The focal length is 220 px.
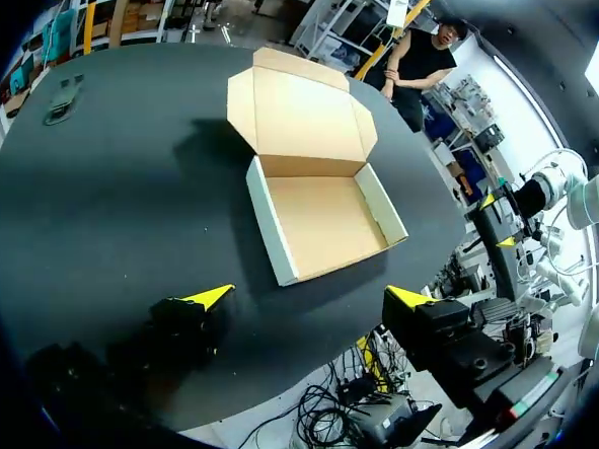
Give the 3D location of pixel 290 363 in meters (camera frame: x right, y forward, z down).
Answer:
(-0.011, 0.187, 0.143)

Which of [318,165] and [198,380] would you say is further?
[318,165]

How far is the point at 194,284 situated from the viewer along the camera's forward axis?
0.592 feet

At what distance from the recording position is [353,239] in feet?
0.95

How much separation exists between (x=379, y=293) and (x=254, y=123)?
0.904 feet

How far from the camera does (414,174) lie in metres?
0.49

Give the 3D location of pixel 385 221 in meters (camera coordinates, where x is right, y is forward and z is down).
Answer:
(0.133, 0.312, -0.004)

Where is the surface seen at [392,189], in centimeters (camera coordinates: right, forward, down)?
(18.9, 40.3, -7.1)

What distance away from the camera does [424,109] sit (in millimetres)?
3023

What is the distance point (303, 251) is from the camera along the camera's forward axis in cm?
24.6

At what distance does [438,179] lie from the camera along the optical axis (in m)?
0.59

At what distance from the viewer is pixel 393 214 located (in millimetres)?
299

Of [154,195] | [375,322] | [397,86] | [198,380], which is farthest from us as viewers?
[397,86]

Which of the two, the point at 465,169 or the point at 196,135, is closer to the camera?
the point at 196,135

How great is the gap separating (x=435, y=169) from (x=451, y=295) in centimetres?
145.8

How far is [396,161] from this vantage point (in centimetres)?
47.0

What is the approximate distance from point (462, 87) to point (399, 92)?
3.83 meters

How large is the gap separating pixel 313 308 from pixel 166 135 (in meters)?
0.28

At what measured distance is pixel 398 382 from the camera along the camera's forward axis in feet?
3.21

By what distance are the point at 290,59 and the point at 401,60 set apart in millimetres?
1516

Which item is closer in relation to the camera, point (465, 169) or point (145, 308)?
point (145, 308)

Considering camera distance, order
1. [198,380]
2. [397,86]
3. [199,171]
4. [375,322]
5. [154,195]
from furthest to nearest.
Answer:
[397,86]
[375,322]
[199,171]
[154,195]
[198,380]

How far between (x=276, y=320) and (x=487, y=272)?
12.225ft
